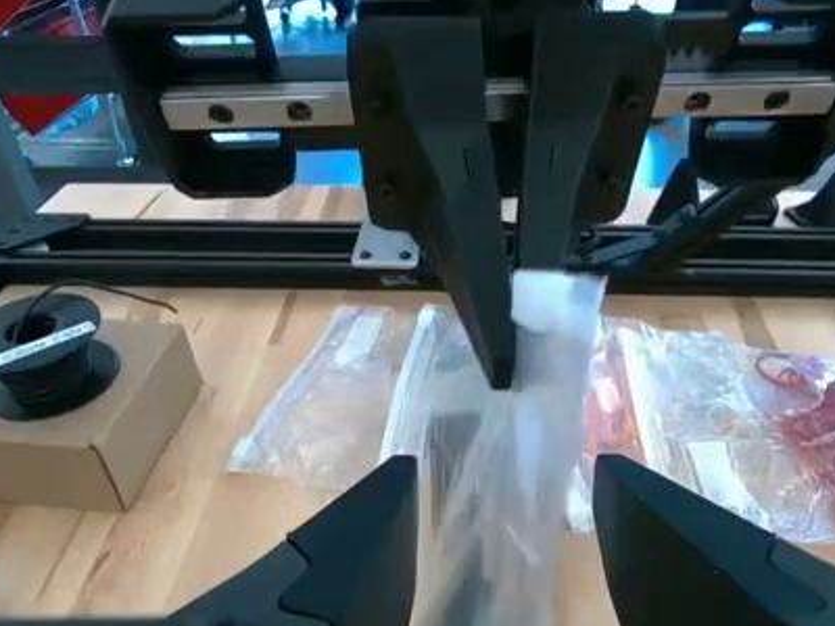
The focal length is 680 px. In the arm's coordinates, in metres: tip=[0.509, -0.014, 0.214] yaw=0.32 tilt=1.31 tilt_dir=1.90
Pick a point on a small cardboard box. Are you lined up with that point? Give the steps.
Small cardboard box: pixel (74, 460)
Going straight down, the gripper lands at: (510, 575)
Offset right in the picture ≈ -0.203 m
Offset up in the picture ≈ 0.172 m
Picture right, in the arm's axes = (cos(yaw), sin(yaw)) = (cos(0.32), sin(0.32)) = (0.949, 0.315)
Picture up, in the arm's axes = (-sin(yaw), cos(yaw)) = (-0.315, 0.949)
Move = offset right × picture right + offset up × picture up = -0.203 × (0.949, 0.315) + 0.172 × (-0.315, 0.949) = (-0.247, 0.099) m
Goal = tip + move = (0.509, -0.014) + (-0.247, 0.099) = (0.262, 0.085) m
Distance to move = √((-0.247)² + 0.099²) = 0.266 m
Lined up (within 0.02 m)? 0.266 ≥ 0.02, so no
